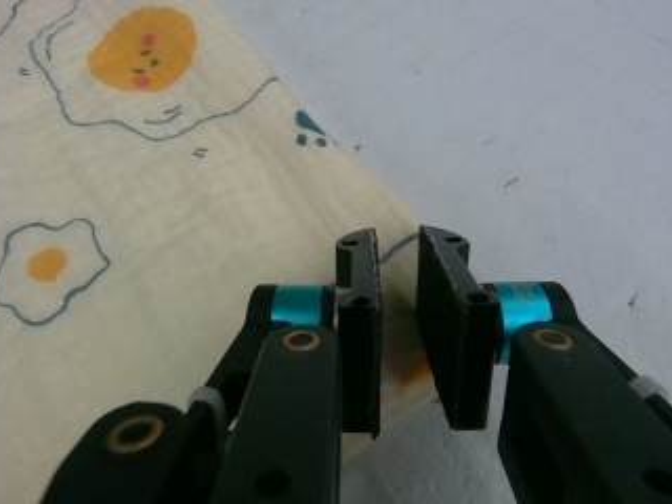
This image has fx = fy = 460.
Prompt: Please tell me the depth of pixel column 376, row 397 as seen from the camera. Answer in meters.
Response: Around 0.07 meters.

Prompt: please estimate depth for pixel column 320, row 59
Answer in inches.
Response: Roughly 6 inches from the viewpoint.

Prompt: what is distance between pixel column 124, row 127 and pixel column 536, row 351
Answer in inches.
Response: Just about 5 inches.

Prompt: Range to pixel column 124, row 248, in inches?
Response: I'd estimate 4 inches.

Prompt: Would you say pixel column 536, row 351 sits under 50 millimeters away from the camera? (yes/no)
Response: no

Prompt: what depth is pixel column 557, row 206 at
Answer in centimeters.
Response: The camera is 12 centimeters from pixel column 557, row 206.

